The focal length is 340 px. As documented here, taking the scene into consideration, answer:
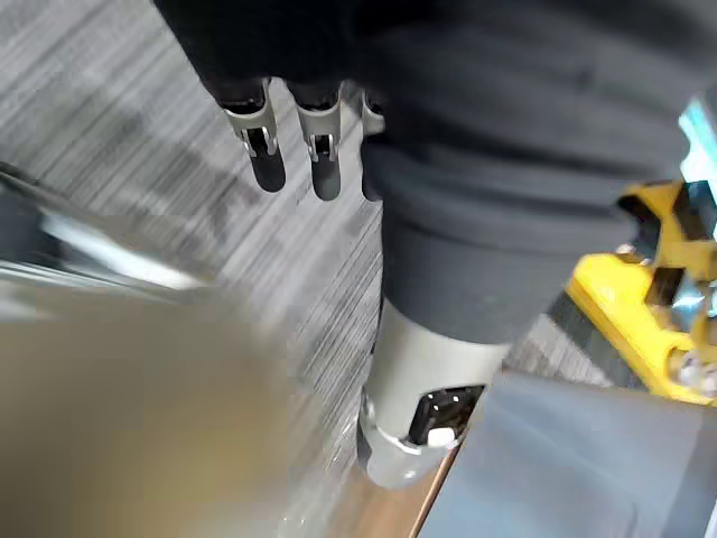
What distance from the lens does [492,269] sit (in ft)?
0.209

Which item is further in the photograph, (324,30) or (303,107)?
(303,107)

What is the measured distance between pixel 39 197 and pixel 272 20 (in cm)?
49.9

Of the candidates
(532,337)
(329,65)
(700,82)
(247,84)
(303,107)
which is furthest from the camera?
(532,337)

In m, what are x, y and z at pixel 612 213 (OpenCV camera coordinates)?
(0.043, -0.011, 0.059)

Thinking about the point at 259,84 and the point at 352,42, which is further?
the point at 259,84

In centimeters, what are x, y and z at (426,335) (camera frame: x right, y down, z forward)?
(1.3, 1.3, 7.6)

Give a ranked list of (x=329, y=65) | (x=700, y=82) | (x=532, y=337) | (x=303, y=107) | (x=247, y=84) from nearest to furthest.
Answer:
(x=700, y=82), (x=329, y=65), (x=247, y=84), (x=303, y=107), (x=532, y=337)

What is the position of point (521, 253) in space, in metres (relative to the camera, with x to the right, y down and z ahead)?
(0.028, -0.004, 0.062)

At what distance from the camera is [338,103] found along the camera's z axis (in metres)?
0.144

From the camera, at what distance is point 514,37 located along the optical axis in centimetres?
4.3

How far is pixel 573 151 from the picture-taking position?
5.0 centimetres

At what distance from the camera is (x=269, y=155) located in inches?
6.39

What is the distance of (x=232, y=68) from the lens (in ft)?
0.261

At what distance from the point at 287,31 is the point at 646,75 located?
0.196ft

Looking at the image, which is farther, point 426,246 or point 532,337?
point 532,337

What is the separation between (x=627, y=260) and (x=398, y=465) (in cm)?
72.0

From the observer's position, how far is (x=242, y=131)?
0.145 metres

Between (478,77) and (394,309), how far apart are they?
0.049 meters

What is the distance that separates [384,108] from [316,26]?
19mm

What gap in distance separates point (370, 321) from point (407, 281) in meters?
0.558

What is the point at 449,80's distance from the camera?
4.9 centimetres

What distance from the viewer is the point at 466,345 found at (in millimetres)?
74
